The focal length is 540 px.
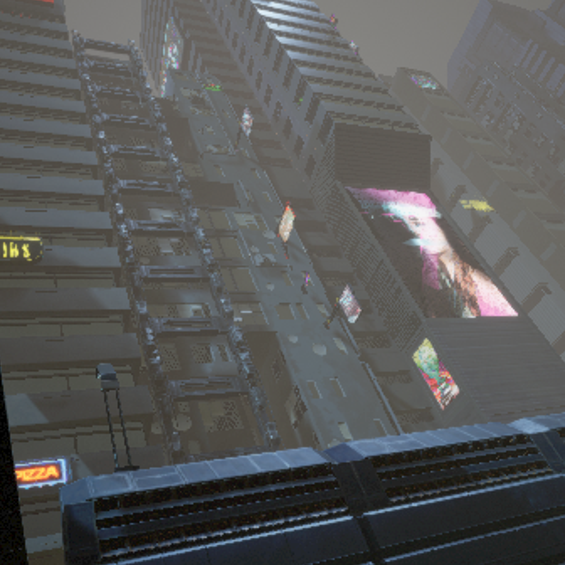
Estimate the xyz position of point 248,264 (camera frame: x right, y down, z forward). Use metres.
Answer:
(-2.26, -0.94, 35.59)

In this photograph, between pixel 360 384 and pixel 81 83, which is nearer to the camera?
pixel 360 384

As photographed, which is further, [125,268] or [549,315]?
[549,315]

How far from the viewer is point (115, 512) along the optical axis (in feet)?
29.9

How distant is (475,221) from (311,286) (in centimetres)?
4013

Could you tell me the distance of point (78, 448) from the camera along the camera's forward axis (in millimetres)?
19716

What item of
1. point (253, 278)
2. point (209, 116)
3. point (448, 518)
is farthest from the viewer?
point (209, 116)

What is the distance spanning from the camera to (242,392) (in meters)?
25.3

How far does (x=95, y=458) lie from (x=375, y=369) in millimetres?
19892

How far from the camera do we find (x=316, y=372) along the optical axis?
99.5ft

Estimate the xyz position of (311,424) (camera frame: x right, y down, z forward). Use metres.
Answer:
(1.58, 7.63, 27.94)

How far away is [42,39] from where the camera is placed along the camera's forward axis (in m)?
43.4

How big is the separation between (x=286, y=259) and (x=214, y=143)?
14125mm

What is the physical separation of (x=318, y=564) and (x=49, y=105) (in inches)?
1411

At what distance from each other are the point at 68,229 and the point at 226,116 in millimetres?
25506

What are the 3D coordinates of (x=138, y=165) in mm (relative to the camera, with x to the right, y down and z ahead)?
(-10349, -8054, 40468)

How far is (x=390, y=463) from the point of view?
11.9 metres

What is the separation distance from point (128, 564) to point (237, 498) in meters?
2.65

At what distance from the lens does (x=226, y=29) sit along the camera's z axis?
220ft

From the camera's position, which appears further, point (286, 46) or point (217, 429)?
point (286, 46)

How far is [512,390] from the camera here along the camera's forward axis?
31.9 metres

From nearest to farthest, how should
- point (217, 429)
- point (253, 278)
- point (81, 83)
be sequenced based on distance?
point (217, 429) < point (253, 278) < point (81, 83)

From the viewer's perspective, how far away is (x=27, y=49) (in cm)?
4211
